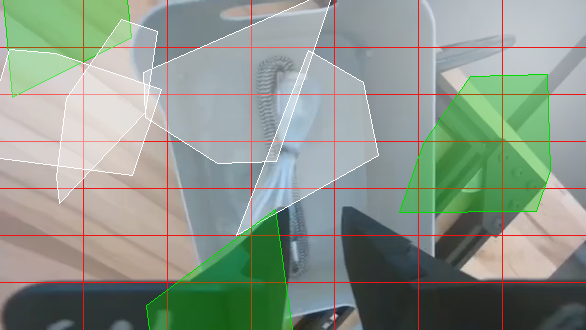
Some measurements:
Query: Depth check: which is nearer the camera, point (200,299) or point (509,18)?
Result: point (200,299)
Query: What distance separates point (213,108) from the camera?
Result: 21.7 centimetres
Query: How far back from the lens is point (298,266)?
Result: 24.4 centimetres
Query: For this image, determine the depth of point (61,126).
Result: 20.4 centimetres
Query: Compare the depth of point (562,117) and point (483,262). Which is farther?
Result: point (562,117)
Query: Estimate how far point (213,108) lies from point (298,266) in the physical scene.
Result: 14.2 centimetres
